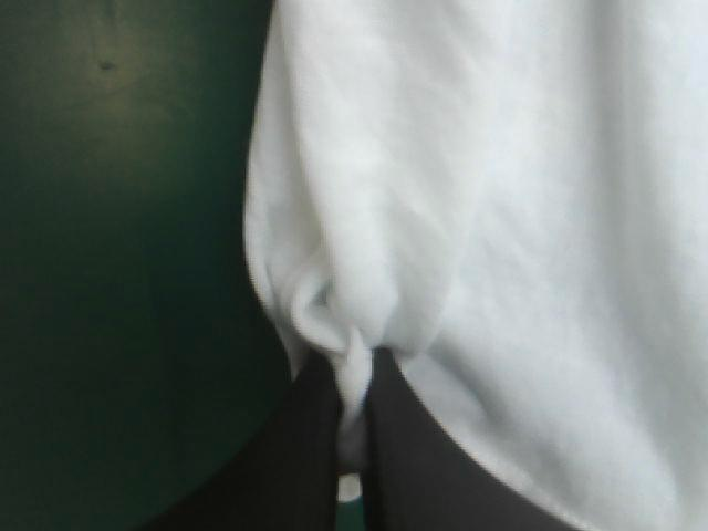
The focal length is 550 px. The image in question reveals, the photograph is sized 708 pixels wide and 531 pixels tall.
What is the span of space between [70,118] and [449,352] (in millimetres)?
76

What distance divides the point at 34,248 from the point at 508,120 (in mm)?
84

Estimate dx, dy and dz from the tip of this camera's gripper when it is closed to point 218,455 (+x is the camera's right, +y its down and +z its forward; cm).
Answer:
(-3.0, 1.6, 0.0)

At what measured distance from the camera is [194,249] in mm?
96

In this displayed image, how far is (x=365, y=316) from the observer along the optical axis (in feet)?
0.311

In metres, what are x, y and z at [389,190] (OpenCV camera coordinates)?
(0.007, -0.008, 0.088)

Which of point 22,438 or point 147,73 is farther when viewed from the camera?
point 22,438

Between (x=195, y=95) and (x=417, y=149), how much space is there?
0.114 feet

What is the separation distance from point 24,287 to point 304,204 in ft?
0.182

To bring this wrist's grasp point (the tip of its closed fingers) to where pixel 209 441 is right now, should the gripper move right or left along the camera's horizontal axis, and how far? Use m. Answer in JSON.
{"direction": "left", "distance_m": 0.032}

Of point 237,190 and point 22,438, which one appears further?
point 22,438

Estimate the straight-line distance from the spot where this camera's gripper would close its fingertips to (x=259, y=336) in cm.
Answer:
2.7

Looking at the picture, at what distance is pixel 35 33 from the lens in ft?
0.259

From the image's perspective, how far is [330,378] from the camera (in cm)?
9.8

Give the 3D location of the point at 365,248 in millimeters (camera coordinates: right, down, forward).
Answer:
(3, 2, 91)

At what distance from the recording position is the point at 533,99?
8.7 centimetres

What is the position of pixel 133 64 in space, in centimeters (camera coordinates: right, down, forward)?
(-3.1, -2.5, 8.0)

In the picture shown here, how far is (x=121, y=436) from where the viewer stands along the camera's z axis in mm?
119

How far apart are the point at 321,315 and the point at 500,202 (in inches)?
1.44

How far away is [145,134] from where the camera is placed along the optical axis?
3.36 inches

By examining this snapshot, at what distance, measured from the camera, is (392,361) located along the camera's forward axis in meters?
0.104

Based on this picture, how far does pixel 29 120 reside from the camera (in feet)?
0.280

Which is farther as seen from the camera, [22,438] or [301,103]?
[22,438]

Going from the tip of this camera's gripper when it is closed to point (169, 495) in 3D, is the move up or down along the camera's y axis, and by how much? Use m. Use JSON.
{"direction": "down", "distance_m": 0.028}
